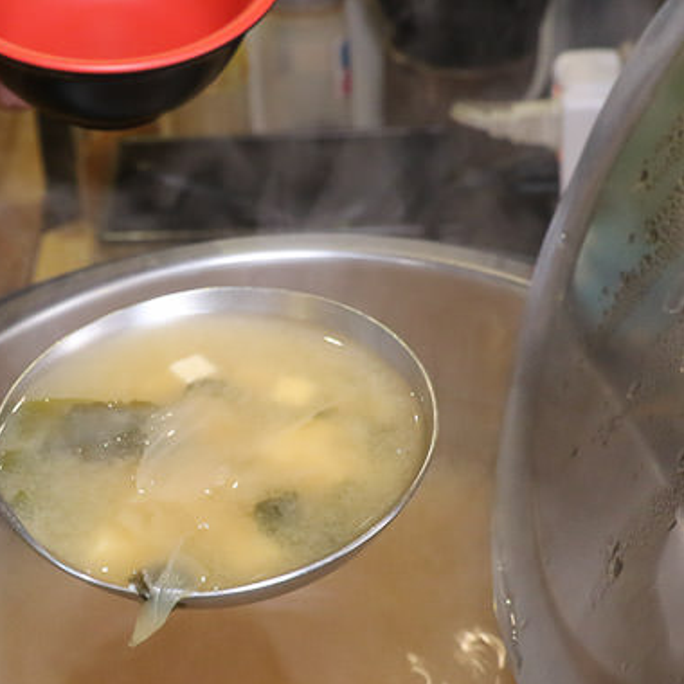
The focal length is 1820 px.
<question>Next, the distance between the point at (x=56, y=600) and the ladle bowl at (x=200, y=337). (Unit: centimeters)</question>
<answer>~9.3 centimeters</answer>
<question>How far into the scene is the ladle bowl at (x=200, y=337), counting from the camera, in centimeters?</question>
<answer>~53.9 centimeters</answer>
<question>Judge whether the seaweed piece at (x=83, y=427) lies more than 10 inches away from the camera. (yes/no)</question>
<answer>Yes</answer>
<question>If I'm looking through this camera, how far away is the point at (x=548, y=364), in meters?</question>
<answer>~0.450 meters</answer>
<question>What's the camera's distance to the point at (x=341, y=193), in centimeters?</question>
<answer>~79.2 centimeters</answer>
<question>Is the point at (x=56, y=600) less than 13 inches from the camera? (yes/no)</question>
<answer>No</answer>
